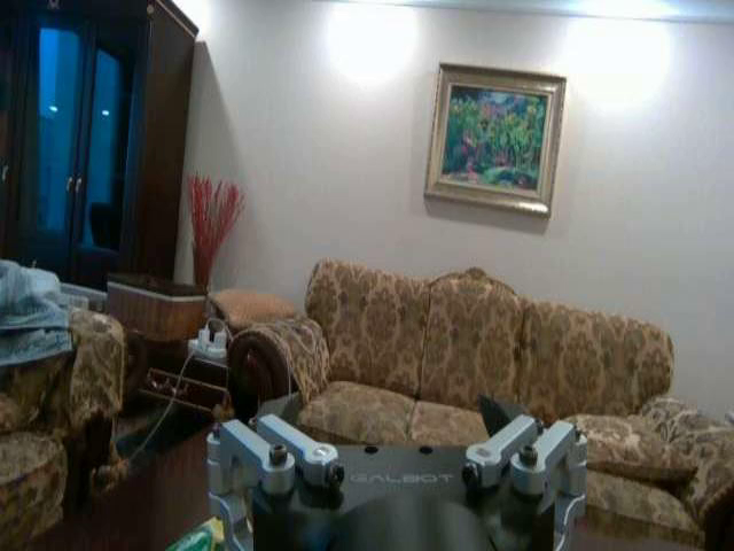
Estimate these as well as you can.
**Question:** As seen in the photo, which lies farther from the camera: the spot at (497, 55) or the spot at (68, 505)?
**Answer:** The spot at (497, 55)

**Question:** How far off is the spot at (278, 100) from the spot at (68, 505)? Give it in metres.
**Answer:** 2.12 meters

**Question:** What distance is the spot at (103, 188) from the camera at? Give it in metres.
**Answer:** 2.43 meters

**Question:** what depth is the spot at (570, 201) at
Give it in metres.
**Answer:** 2.32 meters

